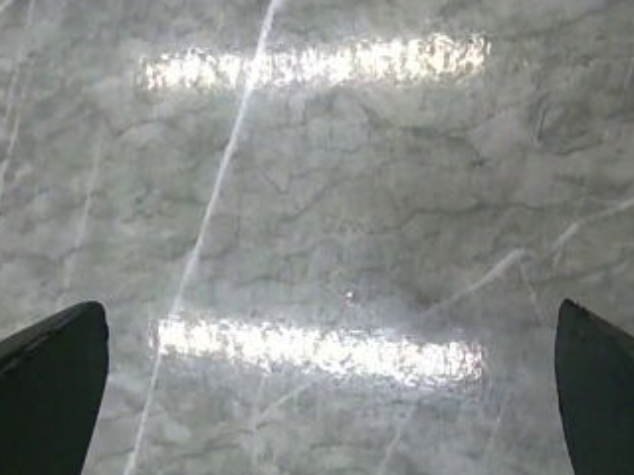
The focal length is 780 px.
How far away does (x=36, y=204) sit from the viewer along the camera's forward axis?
9.81 inches

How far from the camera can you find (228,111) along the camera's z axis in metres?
0.216

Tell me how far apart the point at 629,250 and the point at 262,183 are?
0.096m

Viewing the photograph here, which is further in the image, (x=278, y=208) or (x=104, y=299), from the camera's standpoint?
(x=104, y=299)

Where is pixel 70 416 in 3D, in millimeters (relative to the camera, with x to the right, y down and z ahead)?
(-41, 30, 133)

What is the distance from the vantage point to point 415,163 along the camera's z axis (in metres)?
0.195

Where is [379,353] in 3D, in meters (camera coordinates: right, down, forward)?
(0.017, 0.031, 0.207)

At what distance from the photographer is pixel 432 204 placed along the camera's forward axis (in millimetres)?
195

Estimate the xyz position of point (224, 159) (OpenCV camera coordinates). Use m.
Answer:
(-0.025, -0.022, 0.218)

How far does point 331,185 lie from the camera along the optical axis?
0.206m

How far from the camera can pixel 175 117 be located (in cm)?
22.3

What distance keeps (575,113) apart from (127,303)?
0.463ft

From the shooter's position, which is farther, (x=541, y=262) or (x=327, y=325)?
(x=327, y=325)

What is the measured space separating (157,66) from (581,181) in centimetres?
12.1

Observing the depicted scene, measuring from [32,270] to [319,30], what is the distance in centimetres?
12.3

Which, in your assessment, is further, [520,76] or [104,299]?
[104,299]

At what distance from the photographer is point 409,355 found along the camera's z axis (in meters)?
0.203

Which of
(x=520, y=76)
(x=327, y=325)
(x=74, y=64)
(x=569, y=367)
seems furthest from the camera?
(x=74, y=64)

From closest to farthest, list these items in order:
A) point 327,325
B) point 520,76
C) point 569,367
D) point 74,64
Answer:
1. point 569,367
2. point 520,76
3. point 327,325
4. point 74,64

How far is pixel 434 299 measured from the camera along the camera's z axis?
0.650ft

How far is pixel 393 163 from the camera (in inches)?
7.79

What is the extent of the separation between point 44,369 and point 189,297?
10.7 centimetres
